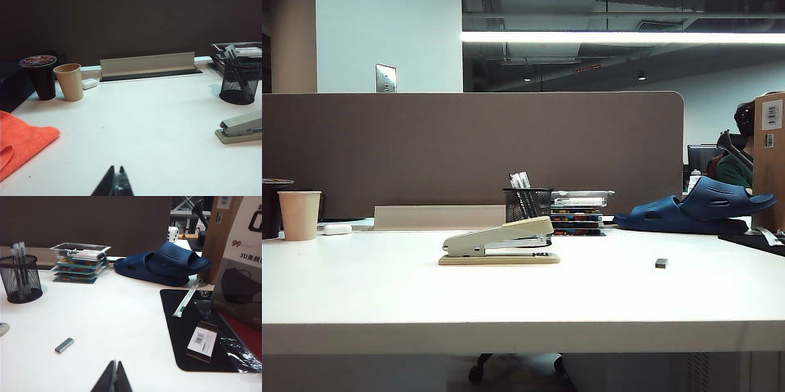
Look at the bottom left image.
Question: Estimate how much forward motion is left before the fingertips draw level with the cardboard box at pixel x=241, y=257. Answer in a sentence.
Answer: The cardboard box at pixel x=241, y=257 is 0.291 m ahead.

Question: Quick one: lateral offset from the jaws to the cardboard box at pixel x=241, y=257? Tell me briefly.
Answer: Roughly 0.215 m right for the cardboard box at pixel x=241, y=257.

